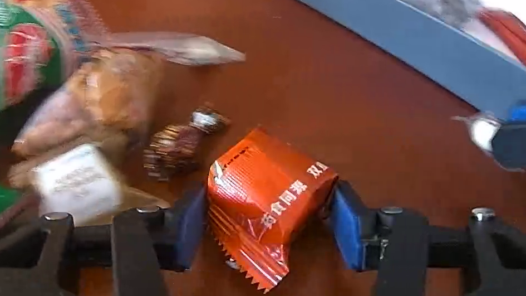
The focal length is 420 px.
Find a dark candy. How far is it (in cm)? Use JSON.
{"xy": [183, 142], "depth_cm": 18.9}
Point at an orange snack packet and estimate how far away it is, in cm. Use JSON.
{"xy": [266, 207], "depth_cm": 12.7}
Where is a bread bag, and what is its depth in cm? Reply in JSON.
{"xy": [116, 92], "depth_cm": 17.9}
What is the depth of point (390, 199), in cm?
17.7
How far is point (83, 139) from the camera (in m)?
0.17
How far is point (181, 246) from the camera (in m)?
0.11
